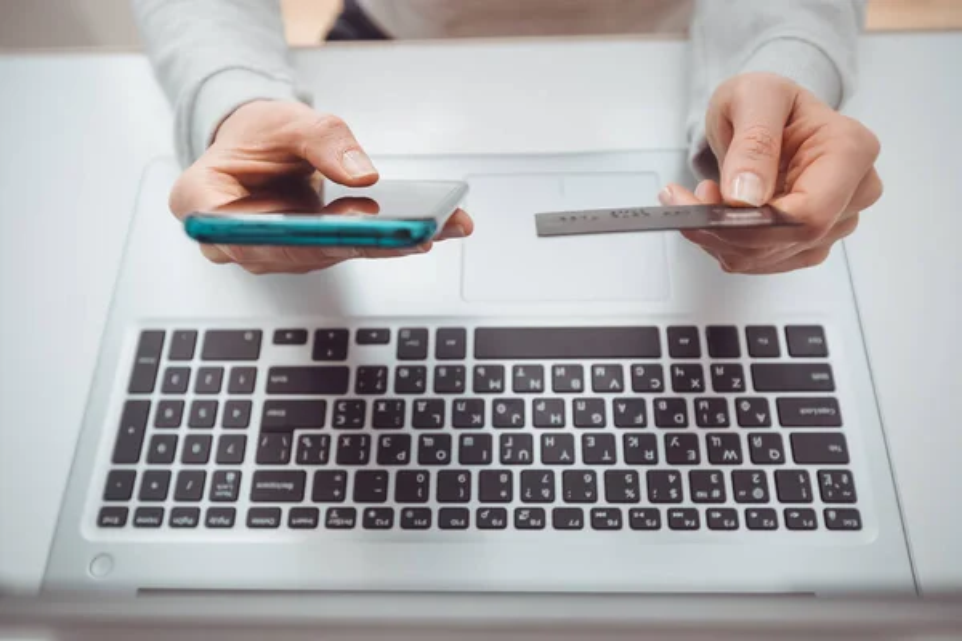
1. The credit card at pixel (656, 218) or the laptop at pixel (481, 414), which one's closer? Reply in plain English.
From the camera's viewpoint, the closer of the laptop at pixel (481, 414) and the credit card at pixel (656, 218) is the credit card.
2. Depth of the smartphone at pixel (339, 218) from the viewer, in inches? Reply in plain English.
The z-distance from the camera to the smartphone at pixel (339, 218) is 12 inches.
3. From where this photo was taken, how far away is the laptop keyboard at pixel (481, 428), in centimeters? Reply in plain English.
The z-distance from the camera to the laptop keyboard at pixel (481, 428) is 43 centimeters.
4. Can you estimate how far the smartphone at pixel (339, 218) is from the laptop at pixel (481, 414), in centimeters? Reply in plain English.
The straight-line distance between the laptop at pixel (481, 414) and the smartphone at pixel (339, 218) is 16 centimeters.
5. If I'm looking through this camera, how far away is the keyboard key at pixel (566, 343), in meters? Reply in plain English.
Relative to the camera, the keyboard key at pixel (566, 343) sits at a depth of 0.44 meters.
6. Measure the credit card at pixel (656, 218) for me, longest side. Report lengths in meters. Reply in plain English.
At its longest, the credit card at pixel (656, 218) measures roughly 0.09 meters.
